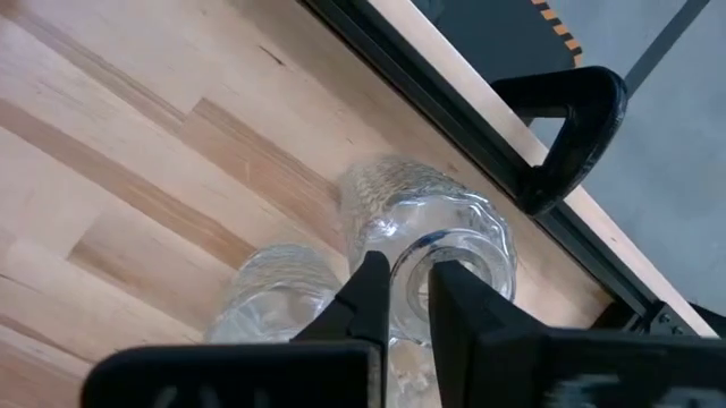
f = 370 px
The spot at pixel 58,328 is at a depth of 19.8 centimeters.
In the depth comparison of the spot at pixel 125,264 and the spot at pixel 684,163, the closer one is the spot at pixel 125,264.
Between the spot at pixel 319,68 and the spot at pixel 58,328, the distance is 20.1 centimeters.
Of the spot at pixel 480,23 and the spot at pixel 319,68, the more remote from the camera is the spot at pixel 480,23.
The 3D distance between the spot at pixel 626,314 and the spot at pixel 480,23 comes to 101.4 centimeters.
